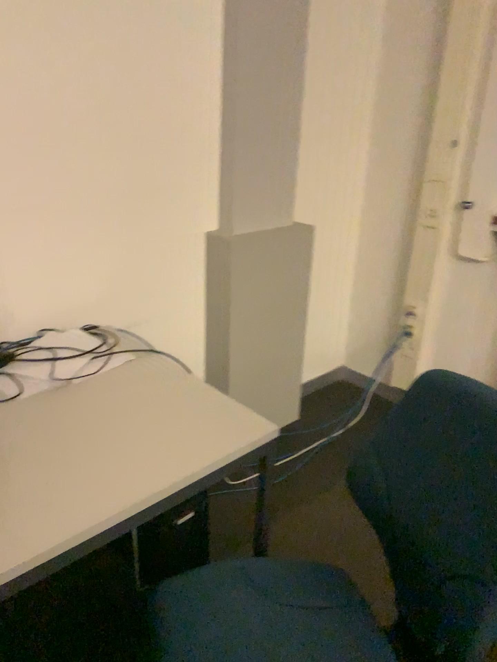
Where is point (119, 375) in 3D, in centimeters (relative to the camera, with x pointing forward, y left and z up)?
(152, 35, -14)

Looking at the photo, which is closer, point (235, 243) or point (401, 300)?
point (235, 243)

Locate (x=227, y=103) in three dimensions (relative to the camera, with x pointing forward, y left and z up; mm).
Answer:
(1962, 70, 787)

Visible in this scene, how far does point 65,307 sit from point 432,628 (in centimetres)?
141

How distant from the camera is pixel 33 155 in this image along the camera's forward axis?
63.5 inches

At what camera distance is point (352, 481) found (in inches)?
44.0

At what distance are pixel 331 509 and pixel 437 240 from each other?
1255 mm

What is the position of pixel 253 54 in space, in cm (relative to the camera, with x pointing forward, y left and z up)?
(196, -2, 96)

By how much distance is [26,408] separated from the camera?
53.0 inches

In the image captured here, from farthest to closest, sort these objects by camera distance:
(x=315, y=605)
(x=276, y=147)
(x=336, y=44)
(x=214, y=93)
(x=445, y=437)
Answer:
(x=336, y=44), (x=276, y=147), (x=214, y=93), (x=315, y=605), (x=445, y=437)

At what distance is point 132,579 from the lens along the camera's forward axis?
1744 mm

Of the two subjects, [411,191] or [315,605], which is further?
[411,191]

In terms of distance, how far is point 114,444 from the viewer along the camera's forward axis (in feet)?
3.99

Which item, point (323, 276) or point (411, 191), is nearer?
point (411, 191)

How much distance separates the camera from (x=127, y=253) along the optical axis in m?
1.95

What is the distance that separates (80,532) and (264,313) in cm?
146

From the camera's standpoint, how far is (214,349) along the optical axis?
2225 millimetres

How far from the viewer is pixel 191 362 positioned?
233 cm

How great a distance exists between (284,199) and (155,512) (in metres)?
1.61

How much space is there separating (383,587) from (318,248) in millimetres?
1575

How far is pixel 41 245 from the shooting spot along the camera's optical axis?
172 centimetres

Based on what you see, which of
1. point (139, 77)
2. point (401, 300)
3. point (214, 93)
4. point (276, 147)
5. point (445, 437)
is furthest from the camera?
point (401, 300)

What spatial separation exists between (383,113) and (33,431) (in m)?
2.09
